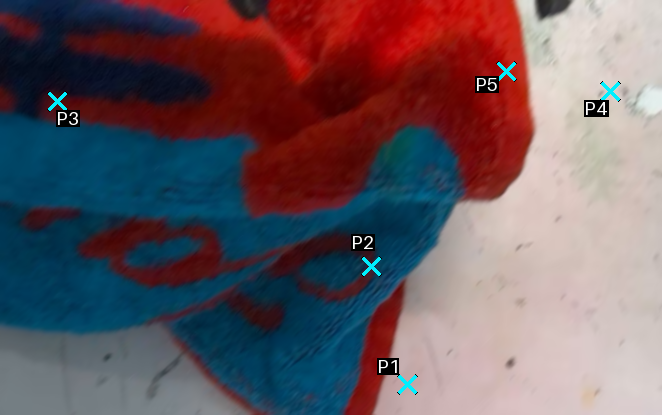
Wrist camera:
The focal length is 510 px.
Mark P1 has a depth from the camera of seventeen centimetres.
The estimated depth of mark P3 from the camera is thirteen centimetres.
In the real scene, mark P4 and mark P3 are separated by seventeen centimetres, point to point.
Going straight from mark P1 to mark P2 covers five centimetres.
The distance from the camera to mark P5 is twelve centimetres.
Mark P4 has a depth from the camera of eighteen centimetres.
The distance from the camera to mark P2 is fifteen centimetres.
